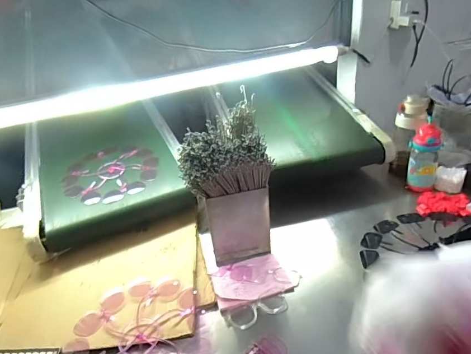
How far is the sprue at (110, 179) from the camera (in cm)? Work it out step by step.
Endpoints: (63, 189), (159, 160)
Real size ≈ 30.9 cm
Size in pixels = √((159 − 63)² + (189 − 160)²) = 100 px
Focal length ≈ 340 px
Distance = focal length × real size / size in pixels = 340 × 30.9 / 100 = 105.1 cm
